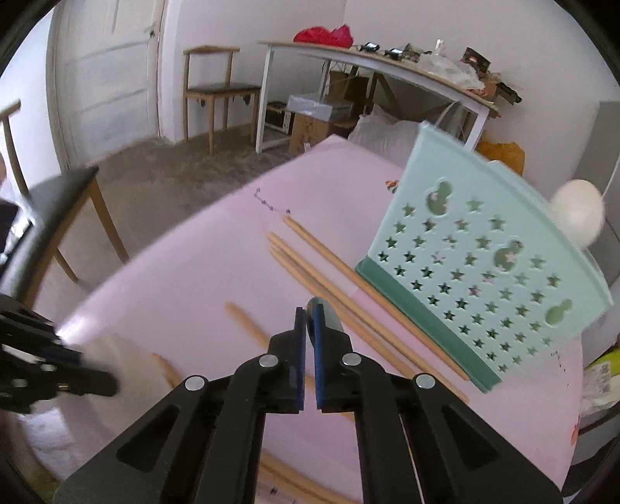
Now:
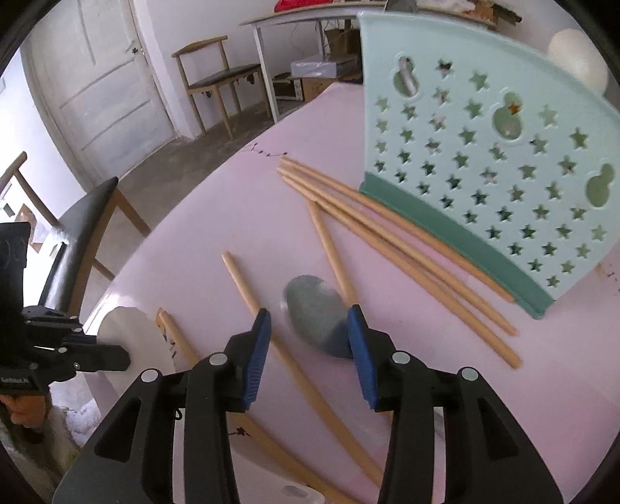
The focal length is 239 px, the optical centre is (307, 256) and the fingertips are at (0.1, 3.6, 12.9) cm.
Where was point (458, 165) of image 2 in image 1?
[452, 277]
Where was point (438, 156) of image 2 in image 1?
[439, 266]
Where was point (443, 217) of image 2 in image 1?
[426, 310]
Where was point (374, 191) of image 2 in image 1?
[371, 276]
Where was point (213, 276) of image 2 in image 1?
[211, 328]
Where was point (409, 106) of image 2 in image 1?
[431, 221]
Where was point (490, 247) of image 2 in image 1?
[458, 338]
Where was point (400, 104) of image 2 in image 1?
[424, 217]
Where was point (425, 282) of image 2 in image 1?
[398, 363]
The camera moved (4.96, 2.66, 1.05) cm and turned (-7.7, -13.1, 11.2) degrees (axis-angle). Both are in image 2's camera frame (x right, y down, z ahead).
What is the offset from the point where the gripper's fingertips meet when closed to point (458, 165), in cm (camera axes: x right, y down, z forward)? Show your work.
Match in image 1: (452, 277)
Lens distortion: significant, but it mostly cancels in the depth
Without the rotation = (452, 277) rotated by (7.7, 13.1, -11.2) degrees = (540, 205)
Disparity in x = 540 - 458 = 82 px
Pixels from centre = 540 - 307 = 233 px
Depth = (focal length × move right - pixels from centre × move ahead) / disparity = (239 × 4.96 - 233 × 1.05) / 82 = (1185.44 - 244.65) / 82 = 940.79 / 82 = 11.5 cm
Right of the camera ≈ 9.1 cm
Down from the camera ≈ -5.4 cm
Offset = (right, down, depth) - fingertips = (9.1, -5.4, 11.5) - (0.1, 3.6, 12.9) = (9.0, -9.0, -1.4) cm
Between the fingers? no
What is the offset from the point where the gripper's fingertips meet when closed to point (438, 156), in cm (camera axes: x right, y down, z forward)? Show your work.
Match in image 1: (439, 266)
Lens distortion: significant, but it mostly cancels in the depth
Without the rotation = (439, 266) rotated by (7.7, 13.1, -11.2) degrees = (520, 196)
Disparity in x = 520 - 438 = 82 px
Pixels from centre = 520 - 307 = 213 px
Depth = (focal length × move right - pixels from centre × move ahead) / disparity = (239 × 4.96 - 213 × 1.05) / 82 = (1185.44 - 223.65) / 82 = 961.79 / 82 = 11.7 cm
Right of the camera ≈ 7.7 cm
Down from the camera ≈ -5.8 cm
Offset = (right, down, depth) - fingertips = (7.7, -5.8, 11.7) - (0.1, 3.6, 12.9) = (7.6, -9.4, -1.2) cm
Between the fingers? no
